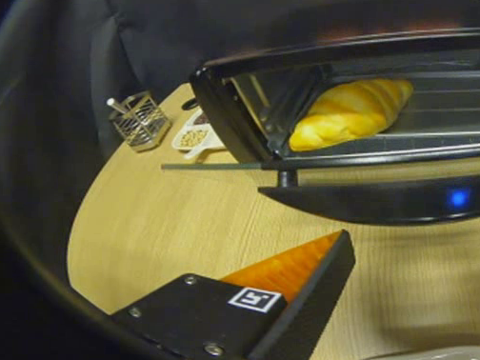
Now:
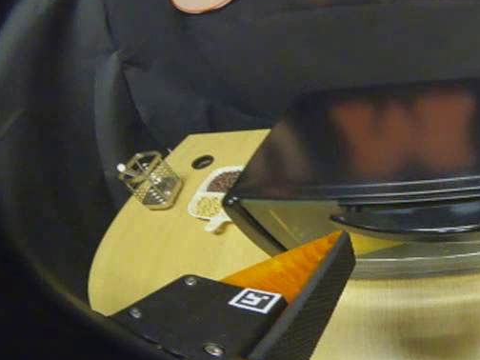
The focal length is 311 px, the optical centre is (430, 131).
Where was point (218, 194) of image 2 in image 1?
[203, 124]
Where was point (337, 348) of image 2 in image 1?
hidden
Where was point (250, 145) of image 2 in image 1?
hidden
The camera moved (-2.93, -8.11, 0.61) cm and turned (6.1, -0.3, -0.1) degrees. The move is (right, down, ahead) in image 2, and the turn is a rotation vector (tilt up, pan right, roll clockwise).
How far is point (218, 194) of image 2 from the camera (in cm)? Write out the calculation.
Same point in image 1: (203, 124)
Lens distortion: too large to triangulate
Depth ≈ 44.6 cm
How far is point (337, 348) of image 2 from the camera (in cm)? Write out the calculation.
Same point in image 1: hidden, so can't triangulate
Depth ≈ 22.7 cm
